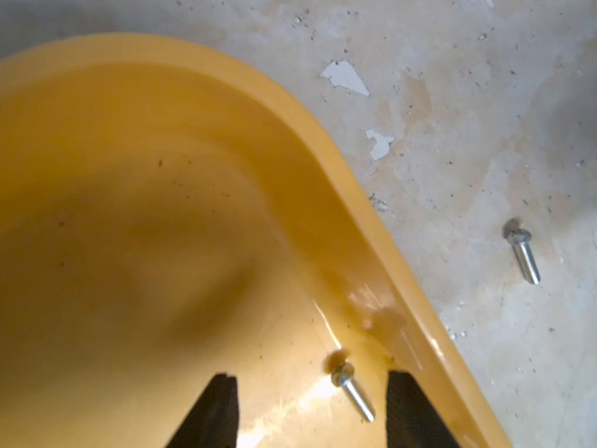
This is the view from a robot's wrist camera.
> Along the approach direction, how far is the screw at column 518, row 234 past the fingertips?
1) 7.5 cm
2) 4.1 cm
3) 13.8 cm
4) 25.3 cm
1
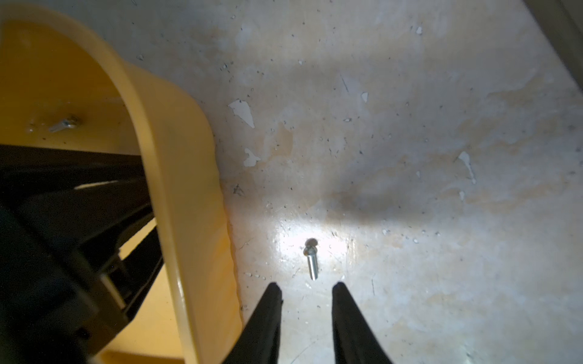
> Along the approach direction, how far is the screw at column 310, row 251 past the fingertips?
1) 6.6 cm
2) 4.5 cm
2
